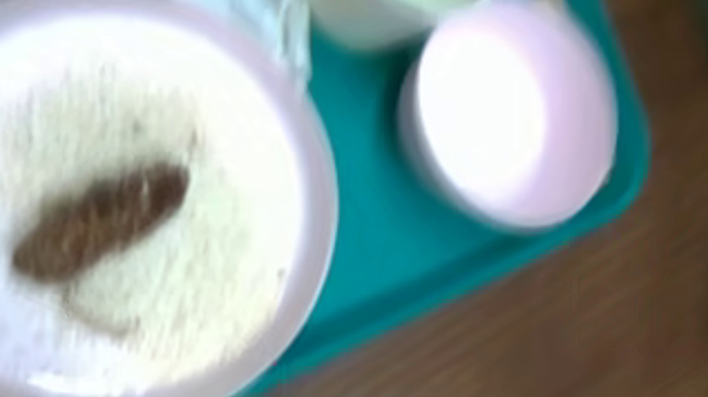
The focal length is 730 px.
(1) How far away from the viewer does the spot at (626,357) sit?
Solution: 41.6 centimeters.
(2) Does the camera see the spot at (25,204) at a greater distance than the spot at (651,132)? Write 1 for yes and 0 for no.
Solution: 0
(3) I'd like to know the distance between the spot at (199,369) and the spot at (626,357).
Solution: 24.8 centimeters.
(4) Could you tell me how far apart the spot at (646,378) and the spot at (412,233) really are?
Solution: 17.7 centimeters.
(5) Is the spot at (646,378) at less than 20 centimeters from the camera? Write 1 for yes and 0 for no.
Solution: 0
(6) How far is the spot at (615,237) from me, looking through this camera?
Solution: 42.7 centimeters.
